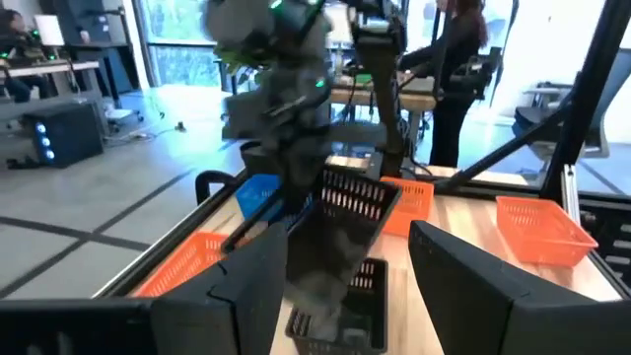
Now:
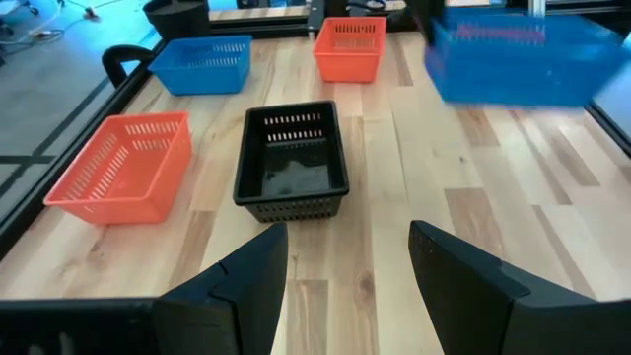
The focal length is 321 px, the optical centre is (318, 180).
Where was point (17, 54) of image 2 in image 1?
[114, 148]
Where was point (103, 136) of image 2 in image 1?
[188, 247]
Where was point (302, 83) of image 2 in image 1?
hidden
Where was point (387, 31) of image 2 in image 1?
[434, 194]
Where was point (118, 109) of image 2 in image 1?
[199, 222]
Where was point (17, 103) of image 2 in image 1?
[99, 185]
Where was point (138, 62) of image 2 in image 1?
[222, 185]
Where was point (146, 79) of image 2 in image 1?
[225, 199]
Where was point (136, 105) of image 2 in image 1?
[213, 220]
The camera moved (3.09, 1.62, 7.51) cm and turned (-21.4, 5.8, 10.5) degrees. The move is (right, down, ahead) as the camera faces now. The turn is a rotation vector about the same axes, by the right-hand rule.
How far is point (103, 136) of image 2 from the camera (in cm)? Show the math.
Match in image 1: (188, 247)
Lens distortion: small
With the camera's turn undone = (188, 247) rotated by (21.4, -5.8, -10.5) degrees = (156, 153)
Shift in x = 156 - 103 = 53 px
Pixels from centre = 156 - 318 = -162 px
Depth = (focal length * move right - pixels from centre * move ahead) / shift = (321 * 3.09 - (-162) * 7.51) / 53 = (991.89 - (-1216.62)) / 53 = 2208.51 / 53 = 41.7 cm
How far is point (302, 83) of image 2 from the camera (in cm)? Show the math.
Match in image 1: hidden, so can't triangulate
Depth by eye ~ 55.9 cm
